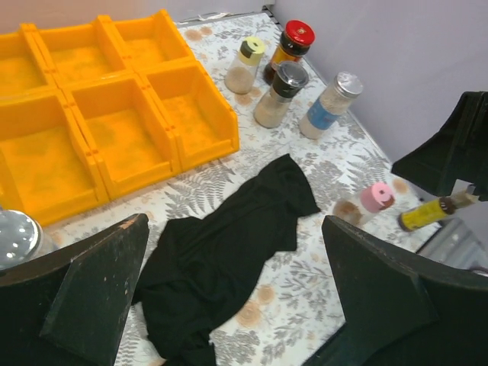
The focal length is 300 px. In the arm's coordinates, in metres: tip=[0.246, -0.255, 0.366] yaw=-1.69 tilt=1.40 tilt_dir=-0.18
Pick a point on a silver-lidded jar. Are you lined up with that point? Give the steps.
Silver-lidded jar: pixel (24, 242)
Where the gripper would land if lowered straight down: (160, 302)
Error right in the image ≈ -0.146 m
Error up in the image ≈ 0.033 m
Image right, in the arm's axes = (cos(yaw), sin(yaw)) = (cos(-1.69), sin(-1.69)) = (-0.119, -0.993)
Image up, in the arm's axes = (-sin(yaw), cos(yaw)) = (0.993, -0.119)
Move = error right · image right + error up · image up = -0.146 · (-0.119, -0.993) + 0.033 · (0.993, -0.119) = (0.050, 0.141) m
New position = tip + move = (0.246, -0.255) + (0.050, 0.141) = (0.296, -0.114) m
Distance to move = √(0.050² + 0.141²) = 0.150 m
Lined up (within 0.02 m)? 0.150 ≥ 0.02, so no
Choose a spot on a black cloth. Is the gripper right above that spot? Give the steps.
Black cloth: pixel (199, 277)
Where the gripper would land if lowered straight down: (160, 302)
Error right in the image ≈ 0.053 m
Error up in the image ≈ 0.039 m
Image right, in the arm's axes = (cos(yaw), sin(yaw)) = (cos(-1.69), sin(-1.69)) = (-0.119, -0.993)
Image up, in the arm's axes = (-sin(yaw), cos(yaw)) = (0.993, -0.119)
Move = error right · image right + error up · image up = 0.053 · (-0.119, -0.993) + 0.039 · (0.993, -0.119) = (0.032, -0.057) m
New position = tip + move = (0.246, -0.255) + (0.032, -0.057) = (0.278, -0.312) m
Distance to move = √(0.032² + (-0.057)²) = 0.065 m
Lined up (within 0.02 m)? 0.065 ≥ 0.02, so no
